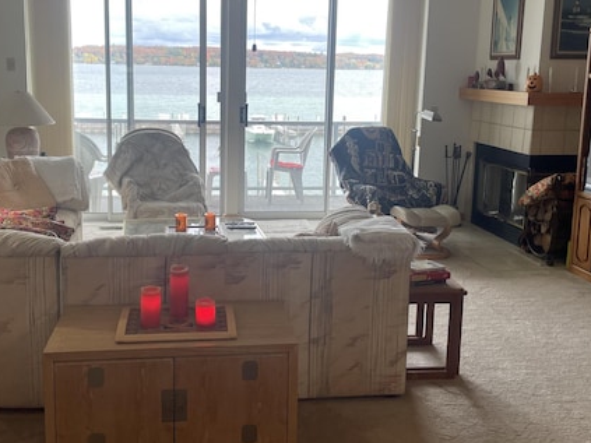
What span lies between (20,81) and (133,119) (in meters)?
1.01

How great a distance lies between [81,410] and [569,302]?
322 centimetres

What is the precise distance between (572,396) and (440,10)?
412 centimetres

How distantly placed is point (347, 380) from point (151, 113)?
3795 millimetres

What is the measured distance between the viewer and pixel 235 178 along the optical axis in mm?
6252

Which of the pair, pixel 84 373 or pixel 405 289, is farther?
pixel 405 289

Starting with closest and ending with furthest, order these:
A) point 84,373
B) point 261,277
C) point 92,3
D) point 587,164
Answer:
point 84,373 → point 261,277 → point 587,164 → point 92,3

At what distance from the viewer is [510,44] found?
5.76 meters

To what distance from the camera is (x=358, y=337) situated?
2918 mm

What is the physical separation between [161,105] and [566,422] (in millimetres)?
4335

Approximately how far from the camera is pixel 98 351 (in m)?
2.28

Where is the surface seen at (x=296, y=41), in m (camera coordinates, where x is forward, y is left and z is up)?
(6.13, -0.01, 1.67)

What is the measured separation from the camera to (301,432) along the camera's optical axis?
271 centimetres

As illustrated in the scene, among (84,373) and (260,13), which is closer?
(84,373)

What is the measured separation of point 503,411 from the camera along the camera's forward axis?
9.73 feet

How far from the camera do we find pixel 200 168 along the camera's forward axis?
20.3 feet

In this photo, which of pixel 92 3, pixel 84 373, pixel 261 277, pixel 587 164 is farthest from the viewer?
pixel 92 3

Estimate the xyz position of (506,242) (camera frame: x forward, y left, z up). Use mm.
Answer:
(5815, -1794, -172)

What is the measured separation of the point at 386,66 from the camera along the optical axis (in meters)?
6.31

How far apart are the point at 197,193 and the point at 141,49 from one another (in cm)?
162

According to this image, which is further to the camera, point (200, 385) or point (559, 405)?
point (559, 405)

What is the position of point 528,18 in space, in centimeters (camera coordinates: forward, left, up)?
(549, -191, 166)

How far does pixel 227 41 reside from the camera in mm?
5952
